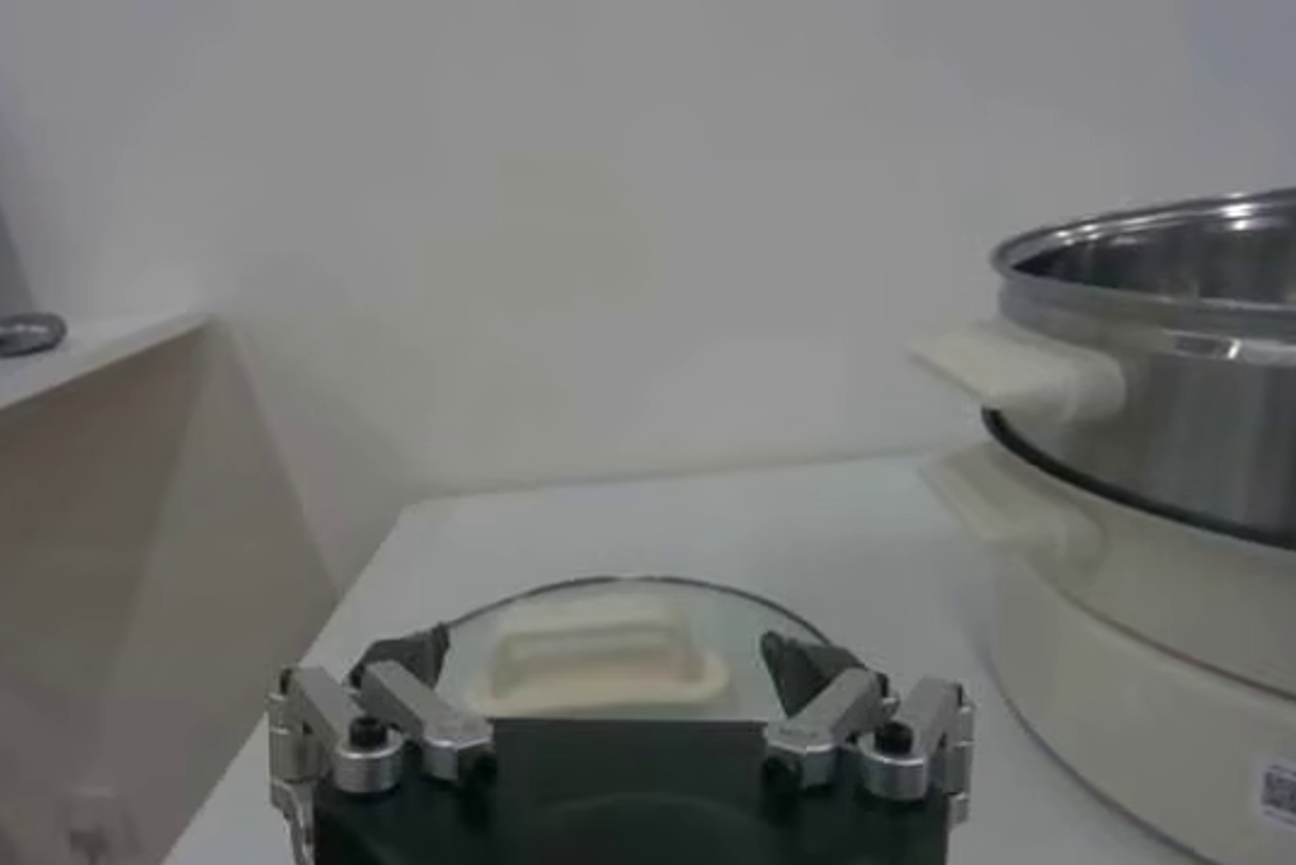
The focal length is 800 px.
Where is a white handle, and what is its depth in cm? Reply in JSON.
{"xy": [1040, 379], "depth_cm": 27.6}
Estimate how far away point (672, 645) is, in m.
0.394
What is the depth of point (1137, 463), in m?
0.274
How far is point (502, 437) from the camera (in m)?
0.741
